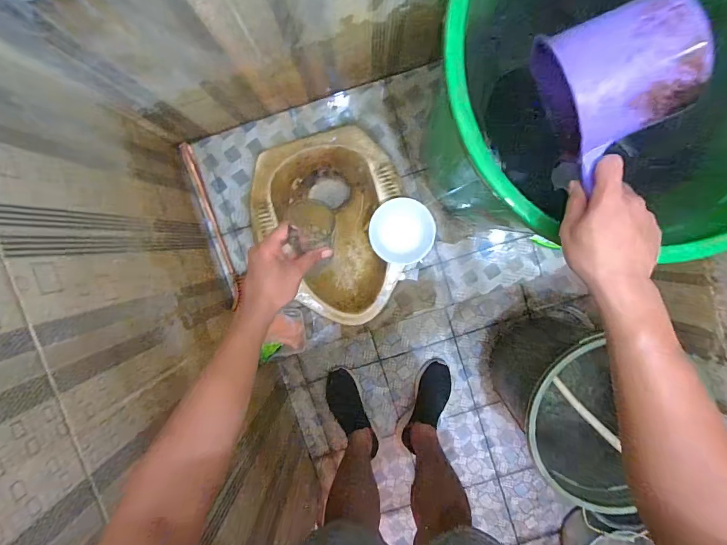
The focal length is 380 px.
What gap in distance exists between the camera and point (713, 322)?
825 mm

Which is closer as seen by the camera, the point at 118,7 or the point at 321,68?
the point at 118,7

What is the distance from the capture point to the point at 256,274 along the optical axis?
49.4 centimetres

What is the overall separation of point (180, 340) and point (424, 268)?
23.64 inches

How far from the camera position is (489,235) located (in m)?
1.002

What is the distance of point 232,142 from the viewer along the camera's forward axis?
99.7 cm

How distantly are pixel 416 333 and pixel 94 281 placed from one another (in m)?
0.874

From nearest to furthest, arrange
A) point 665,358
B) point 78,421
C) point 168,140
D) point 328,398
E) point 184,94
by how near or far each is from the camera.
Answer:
point 665,358, point 78,421, point 184,94, point 168,140, point 328,398

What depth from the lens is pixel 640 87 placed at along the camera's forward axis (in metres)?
0.341

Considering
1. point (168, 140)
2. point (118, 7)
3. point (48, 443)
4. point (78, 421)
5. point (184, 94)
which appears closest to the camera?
point (48, 443)

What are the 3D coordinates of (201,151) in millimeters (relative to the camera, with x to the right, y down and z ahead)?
(-424, -316, 987)

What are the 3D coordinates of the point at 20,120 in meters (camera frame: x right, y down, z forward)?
(-0.470, -0.208, 0.517)

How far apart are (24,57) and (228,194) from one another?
50.5cm

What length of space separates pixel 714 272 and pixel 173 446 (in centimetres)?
102.1

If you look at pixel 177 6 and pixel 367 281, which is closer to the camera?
pixel 177 6

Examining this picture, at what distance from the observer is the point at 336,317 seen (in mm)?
989

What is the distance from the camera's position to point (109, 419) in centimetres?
50.0

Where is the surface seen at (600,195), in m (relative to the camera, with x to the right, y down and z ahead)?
(0.227, -0.074, 0.362)

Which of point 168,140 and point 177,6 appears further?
point 168,140

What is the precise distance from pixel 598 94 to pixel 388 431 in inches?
43.75

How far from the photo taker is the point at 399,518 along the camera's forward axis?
4.022 feet

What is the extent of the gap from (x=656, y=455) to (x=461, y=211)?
754mm

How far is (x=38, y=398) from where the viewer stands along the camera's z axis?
41.4 cm
